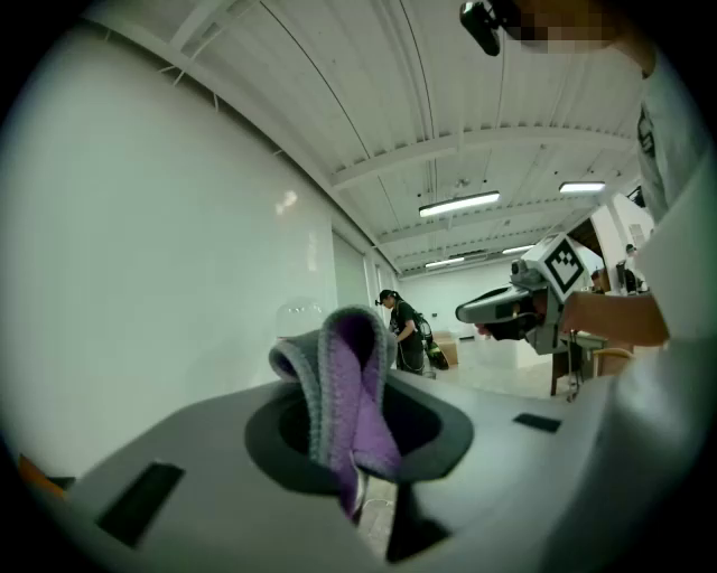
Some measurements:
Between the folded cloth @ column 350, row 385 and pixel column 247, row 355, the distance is 977mm.
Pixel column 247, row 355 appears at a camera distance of 770mm.
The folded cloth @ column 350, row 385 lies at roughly 67mm from the camera.
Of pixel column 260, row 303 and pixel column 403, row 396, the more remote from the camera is pixel column 260, row 303.
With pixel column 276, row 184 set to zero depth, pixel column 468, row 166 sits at 460mm.
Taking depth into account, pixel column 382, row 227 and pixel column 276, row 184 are 2298mm apart.
